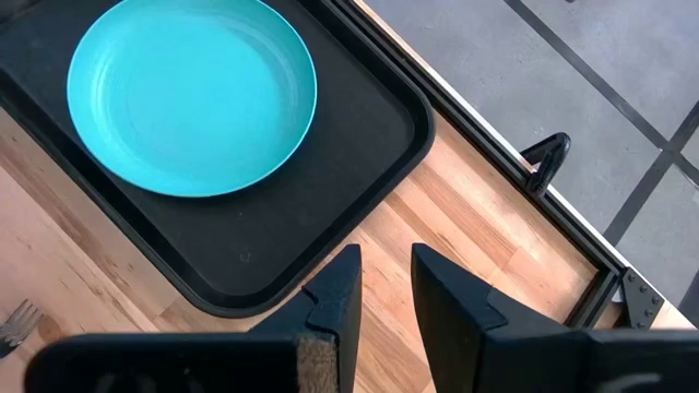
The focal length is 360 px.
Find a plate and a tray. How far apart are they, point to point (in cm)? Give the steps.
Plate: at (192, 87), depth ≈ 41.0 cm
Tray: at (234, 245), depth ≈ 38.3 cm
Offset across the image ≈ 18.8 cm
Depth offset = 41.0 − 38.3 = 2.7 cm
Distance = √(offset across the image² + depth offset²) = √(18.8² + 2.7²) = 19.0 cm
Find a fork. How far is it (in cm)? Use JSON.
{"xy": [18, 326], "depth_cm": 33.2}
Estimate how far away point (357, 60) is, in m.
0.460
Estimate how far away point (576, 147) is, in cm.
153.3
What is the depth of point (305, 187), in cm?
41.2
